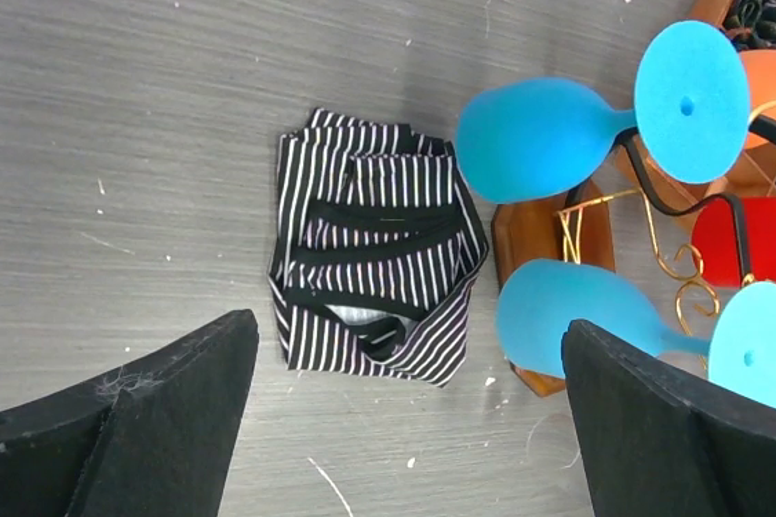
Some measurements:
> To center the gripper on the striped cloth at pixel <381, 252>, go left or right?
Going by the photo, left.
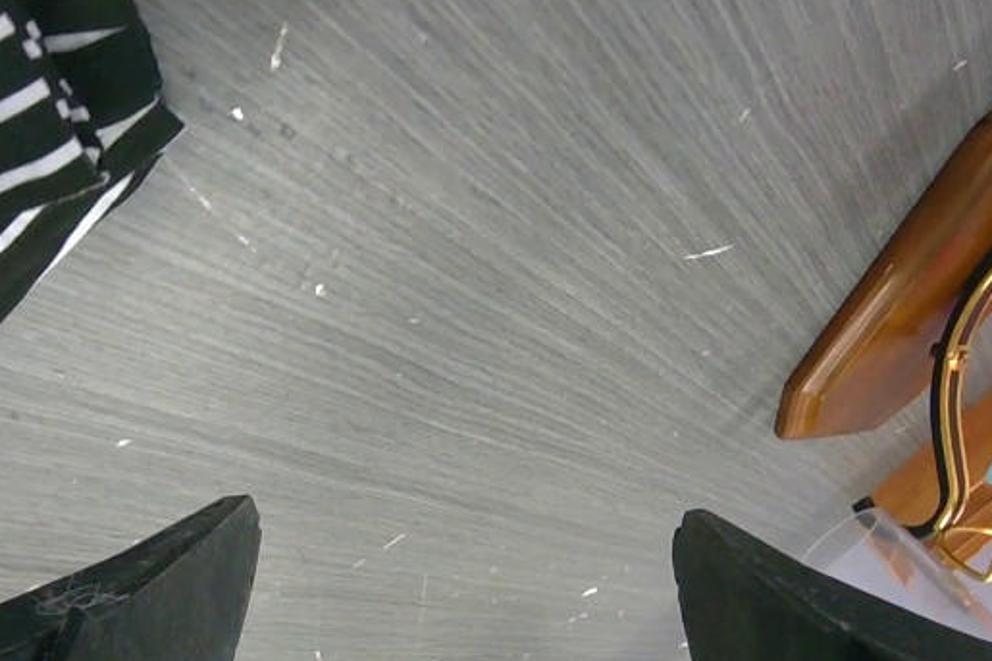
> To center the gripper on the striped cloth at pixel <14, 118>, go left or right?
Going by the photo, left.
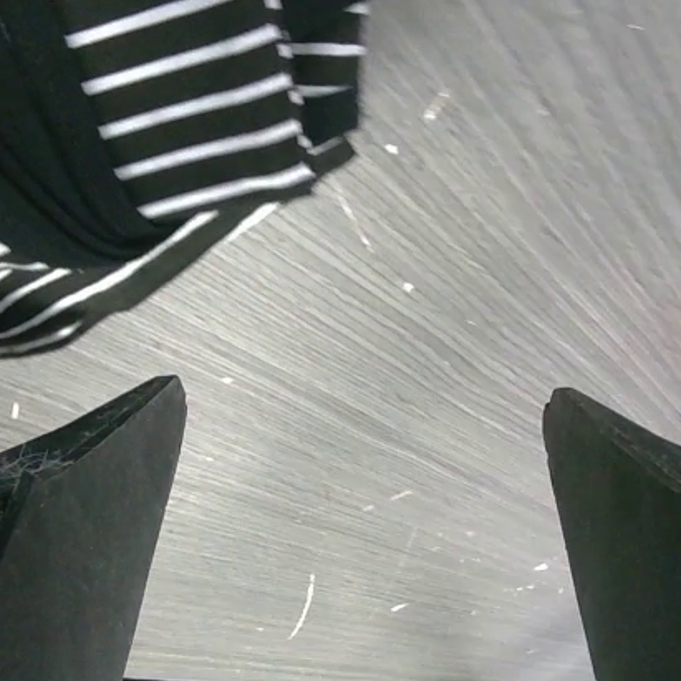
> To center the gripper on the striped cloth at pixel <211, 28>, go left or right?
Going by the photo, left.
